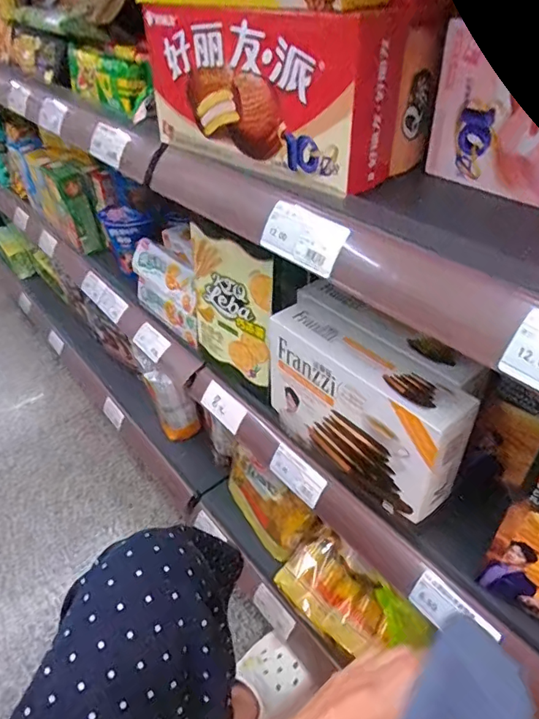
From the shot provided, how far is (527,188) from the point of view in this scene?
361 millimetres

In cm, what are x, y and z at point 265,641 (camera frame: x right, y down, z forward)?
(-0.6, 42.1, 73.0)

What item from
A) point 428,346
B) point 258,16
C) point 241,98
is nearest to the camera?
point 258,16

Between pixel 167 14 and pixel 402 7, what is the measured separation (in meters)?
0.204

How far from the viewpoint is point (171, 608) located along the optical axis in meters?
0.359

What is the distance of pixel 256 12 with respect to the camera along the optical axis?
353mm

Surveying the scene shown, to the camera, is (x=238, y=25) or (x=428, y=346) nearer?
(x=238, y=25)

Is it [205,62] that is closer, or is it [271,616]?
[205,62]

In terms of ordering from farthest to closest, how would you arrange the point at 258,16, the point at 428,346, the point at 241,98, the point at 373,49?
the point at 428,346, the point at 241,98, the point at 258,16, the point at 373,49

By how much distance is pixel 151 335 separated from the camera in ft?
2.514

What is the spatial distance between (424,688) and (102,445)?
100.1 centimetres

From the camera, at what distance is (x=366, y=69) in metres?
0.323

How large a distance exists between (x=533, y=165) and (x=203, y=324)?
41.4 cm

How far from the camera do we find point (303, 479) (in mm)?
556

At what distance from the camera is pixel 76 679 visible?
1.082 ft

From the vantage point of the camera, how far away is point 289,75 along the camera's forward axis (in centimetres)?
35.3

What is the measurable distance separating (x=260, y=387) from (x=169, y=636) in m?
0.314

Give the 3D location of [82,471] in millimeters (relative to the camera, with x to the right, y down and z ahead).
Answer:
(-401, 240, 1057)

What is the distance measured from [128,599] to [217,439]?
0.520 m

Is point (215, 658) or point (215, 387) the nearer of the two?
point (215, 658)

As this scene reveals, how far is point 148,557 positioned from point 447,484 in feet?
0.897

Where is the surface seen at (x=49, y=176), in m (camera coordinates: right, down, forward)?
(-0.403, -0.335, 0.908)

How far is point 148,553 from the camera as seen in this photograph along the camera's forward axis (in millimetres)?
386
